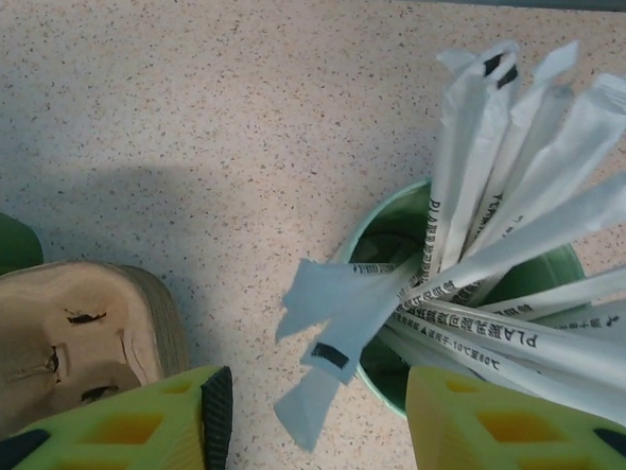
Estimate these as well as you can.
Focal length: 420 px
Relative to the camera, the spot at (277, 227) sits at a depth of 325 millimeters.
Measured in 3D, the distance from the spot at (576, 286) to the spot at (143, 54) is 347 millimeters.
The range from the camera to the spot at (77, 213) is 318 millimeters.
The spot at (14, 336) is at a depth of 233 millimeters.
